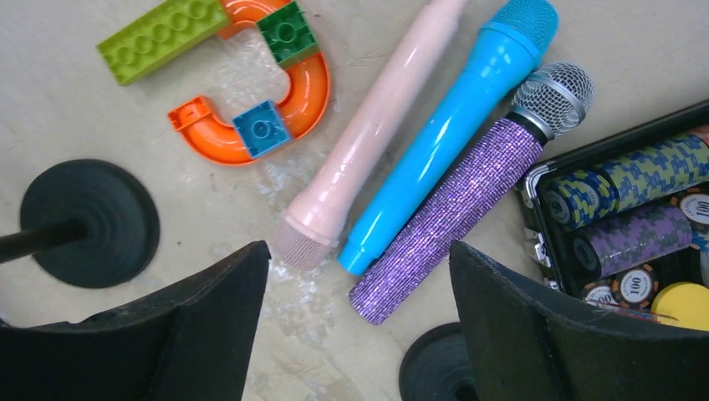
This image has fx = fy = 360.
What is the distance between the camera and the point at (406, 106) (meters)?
Roughly 0.263 m

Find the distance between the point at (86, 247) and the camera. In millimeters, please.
Roughly 297 mm

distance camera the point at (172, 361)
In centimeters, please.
Roughly 7.3 cm

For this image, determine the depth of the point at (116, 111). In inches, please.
Roughly 11.5 in

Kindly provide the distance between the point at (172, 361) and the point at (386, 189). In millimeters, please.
Roughly 216 mm

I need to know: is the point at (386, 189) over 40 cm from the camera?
No

